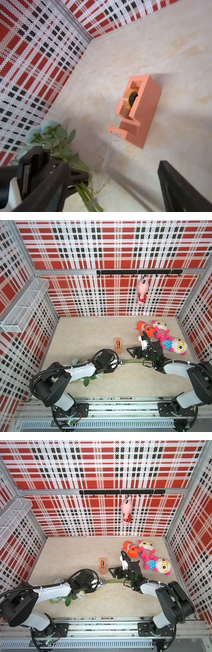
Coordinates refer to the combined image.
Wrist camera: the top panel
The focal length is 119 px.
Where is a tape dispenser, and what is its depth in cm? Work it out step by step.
Pixel: (139, 110)
Endpoints: (124, 140), (151, 77)
Apparent size = sqrt((151 - 124)^2 + (140 - 77)^2) = 69 px
Physical size ≈ 11.5 cm
Distance = focal length * physical size / apparent size = 119 * 11.5 / 69 = 19.8 cm
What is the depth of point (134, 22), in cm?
47.8
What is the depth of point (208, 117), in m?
0.176
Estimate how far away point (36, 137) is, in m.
0.368
